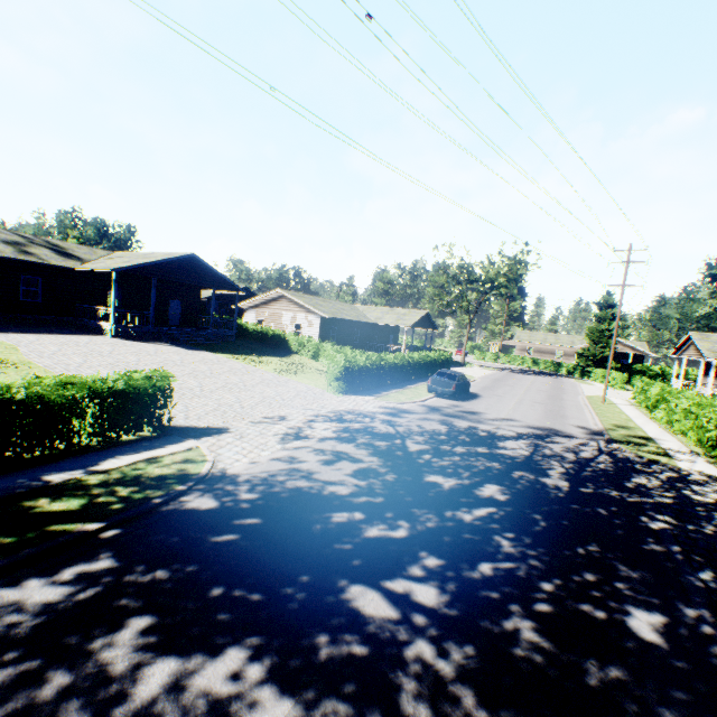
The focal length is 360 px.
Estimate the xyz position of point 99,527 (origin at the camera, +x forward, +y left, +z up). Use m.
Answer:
(5.99, 4.33, -2.82)

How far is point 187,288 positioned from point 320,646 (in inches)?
1321

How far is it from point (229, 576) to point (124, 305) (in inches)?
1146

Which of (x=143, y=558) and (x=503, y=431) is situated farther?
(x=503, y=431)

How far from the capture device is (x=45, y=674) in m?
3.68

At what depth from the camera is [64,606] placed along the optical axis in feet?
14.8

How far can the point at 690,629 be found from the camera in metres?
5.28

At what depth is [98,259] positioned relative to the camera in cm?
2788

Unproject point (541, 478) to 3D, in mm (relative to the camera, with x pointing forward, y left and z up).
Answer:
(10625, -5429, -3569)

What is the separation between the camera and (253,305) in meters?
38.8

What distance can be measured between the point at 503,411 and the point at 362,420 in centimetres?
972

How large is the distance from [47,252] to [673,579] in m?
34.1

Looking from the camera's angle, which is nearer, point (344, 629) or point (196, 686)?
point (196, 686)

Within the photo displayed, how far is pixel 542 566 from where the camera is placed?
21.0 feet

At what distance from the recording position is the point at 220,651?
4.14 m

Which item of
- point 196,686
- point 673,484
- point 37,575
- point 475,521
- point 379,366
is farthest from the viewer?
point 379,366

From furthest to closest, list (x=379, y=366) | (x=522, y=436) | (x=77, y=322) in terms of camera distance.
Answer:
(x=77, y=322) > (x=379, y=366) > (x=522, y=436)

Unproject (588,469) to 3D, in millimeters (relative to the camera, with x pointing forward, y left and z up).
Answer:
(11875, -7626, -3692)

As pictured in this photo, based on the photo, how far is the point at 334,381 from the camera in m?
19.4

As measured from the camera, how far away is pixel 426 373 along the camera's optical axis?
31375 mm

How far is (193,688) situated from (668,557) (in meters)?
8.58

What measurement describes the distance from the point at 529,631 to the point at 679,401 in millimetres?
19875

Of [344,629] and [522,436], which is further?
[522,436]
